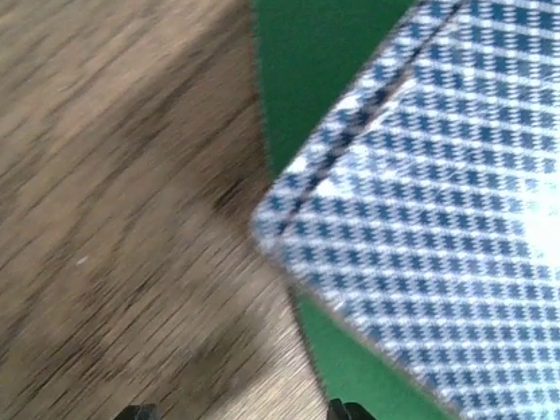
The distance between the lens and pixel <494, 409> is 85 mm.
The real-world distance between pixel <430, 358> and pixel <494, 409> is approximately 16 mm.
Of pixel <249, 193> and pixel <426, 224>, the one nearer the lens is pixel <426, 224>.
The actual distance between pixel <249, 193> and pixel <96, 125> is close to 32 mm.
